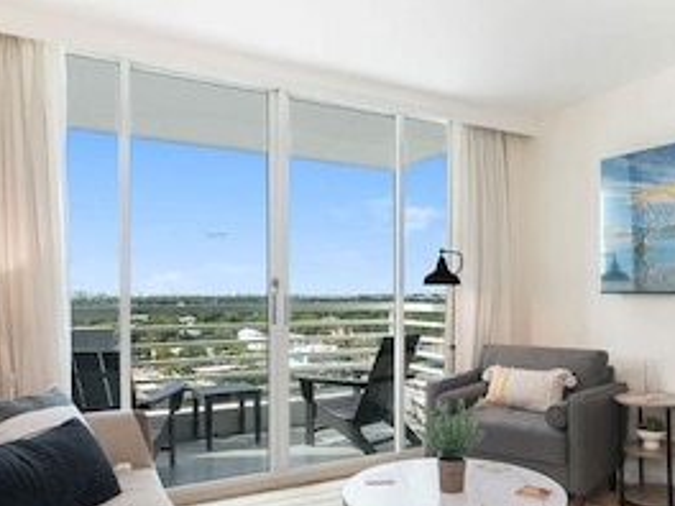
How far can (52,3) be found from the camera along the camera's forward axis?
3.03 metres

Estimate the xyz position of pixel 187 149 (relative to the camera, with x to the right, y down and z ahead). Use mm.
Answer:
(-815, -570, 3631)

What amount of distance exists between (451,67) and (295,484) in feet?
8.65

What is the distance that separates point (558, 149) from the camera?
423 cm

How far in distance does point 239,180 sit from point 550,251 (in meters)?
2.22

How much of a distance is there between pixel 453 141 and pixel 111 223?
2272mm

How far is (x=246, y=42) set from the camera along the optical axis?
333 centimetres

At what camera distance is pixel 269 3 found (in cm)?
290

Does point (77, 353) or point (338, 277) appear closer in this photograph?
point (77, 353)

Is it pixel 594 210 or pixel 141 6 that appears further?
pixel 594 210

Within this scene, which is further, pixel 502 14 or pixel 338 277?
pixel 338 277

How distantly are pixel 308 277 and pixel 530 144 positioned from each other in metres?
2.01

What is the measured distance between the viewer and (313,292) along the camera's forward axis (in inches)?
151

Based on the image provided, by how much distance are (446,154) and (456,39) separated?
118 centimetres

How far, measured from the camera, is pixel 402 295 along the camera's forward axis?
13.6 feet

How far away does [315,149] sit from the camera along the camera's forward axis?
3.94 meters

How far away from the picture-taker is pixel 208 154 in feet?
12.1

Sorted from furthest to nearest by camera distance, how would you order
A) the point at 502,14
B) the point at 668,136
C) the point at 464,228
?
the point at 464,228
the point at 668,136
the point at 502,14

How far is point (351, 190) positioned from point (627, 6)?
1.93 meters

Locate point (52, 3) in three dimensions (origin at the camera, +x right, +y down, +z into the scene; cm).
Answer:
(-127, -112, 303)

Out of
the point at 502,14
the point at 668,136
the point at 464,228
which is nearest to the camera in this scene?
the point at 502,14

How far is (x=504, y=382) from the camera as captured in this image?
353 cm

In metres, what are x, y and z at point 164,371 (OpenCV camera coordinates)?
(-0.94, 0.69, 3.50)
